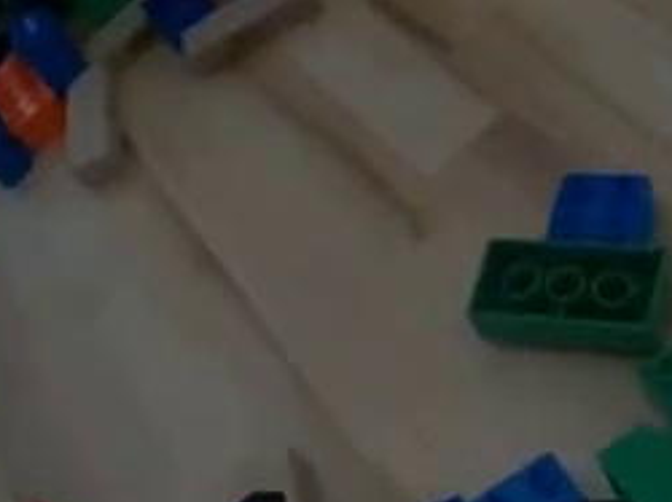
Question: Dragging the green studded brick at (x=563, y=296) to the left in the image: toward the centre or away from the centre?
Answer: toward the centre

Question: Say someone nudges the green studded brick at (x=563, y=296) straight toward the middle of the picture. Would it slide left or right?
Answer: left

